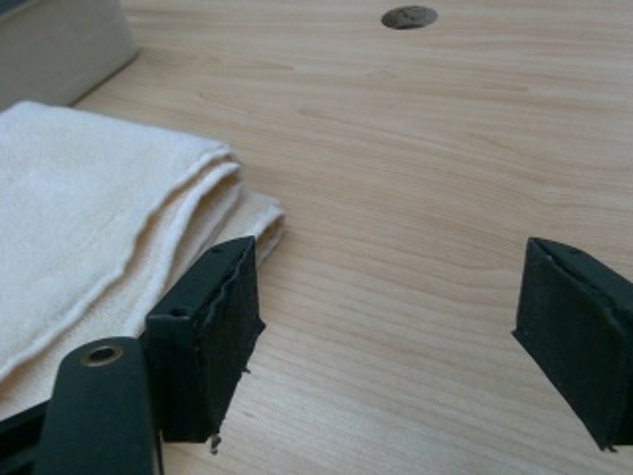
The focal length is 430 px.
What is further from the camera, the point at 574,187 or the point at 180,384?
the point at 574,187

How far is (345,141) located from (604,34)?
218 millimetres

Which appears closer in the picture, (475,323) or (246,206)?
(475,323)

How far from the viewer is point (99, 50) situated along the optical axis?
36.2 centimetres

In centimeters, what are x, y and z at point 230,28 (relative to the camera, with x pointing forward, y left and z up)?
(41.4, 8.1, 19.8)

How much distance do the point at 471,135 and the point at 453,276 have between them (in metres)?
0.10

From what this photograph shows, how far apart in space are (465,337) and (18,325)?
0.16 meters

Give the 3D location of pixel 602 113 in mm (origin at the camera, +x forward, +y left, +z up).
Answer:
(241, -170, 74)

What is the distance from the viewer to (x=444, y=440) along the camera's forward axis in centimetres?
14.4

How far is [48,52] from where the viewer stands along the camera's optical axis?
1.073 feet

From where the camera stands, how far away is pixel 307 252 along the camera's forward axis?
21.1 centimetres

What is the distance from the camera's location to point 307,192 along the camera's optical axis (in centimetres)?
24.0

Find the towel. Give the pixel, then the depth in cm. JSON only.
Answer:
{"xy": [52, 228], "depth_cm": 18.6}

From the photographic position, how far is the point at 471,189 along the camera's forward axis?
21.9 centimetres

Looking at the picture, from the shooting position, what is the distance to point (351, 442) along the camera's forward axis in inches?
5.88

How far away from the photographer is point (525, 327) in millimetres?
92

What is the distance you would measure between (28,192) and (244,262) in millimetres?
157

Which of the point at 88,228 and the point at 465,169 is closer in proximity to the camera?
the point at 88,228
